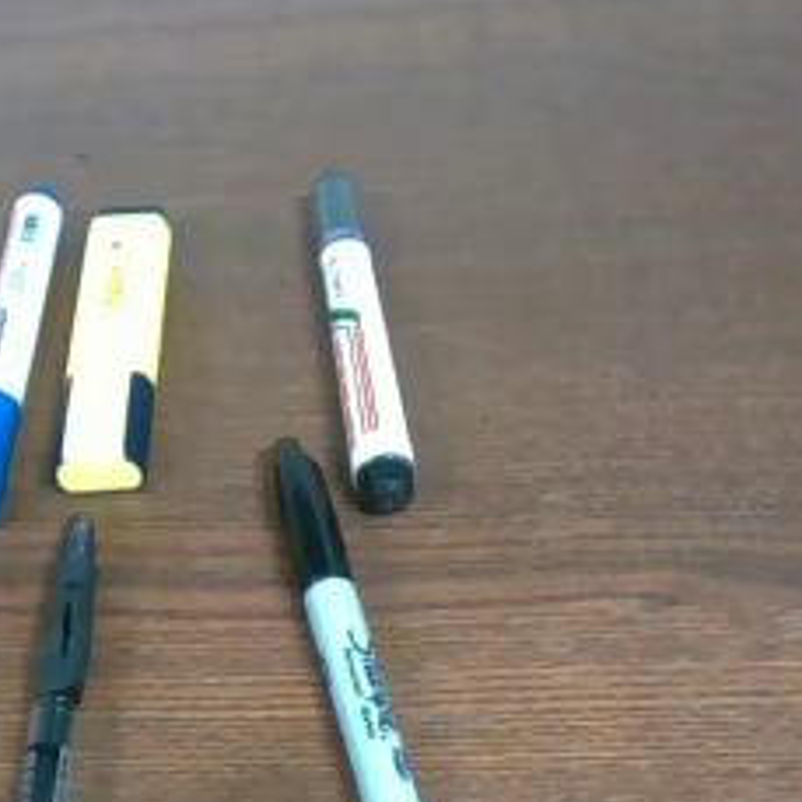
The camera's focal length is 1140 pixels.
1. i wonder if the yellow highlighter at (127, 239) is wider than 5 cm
no
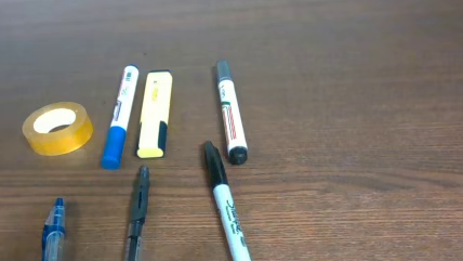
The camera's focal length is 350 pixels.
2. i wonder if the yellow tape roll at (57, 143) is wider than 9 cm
no
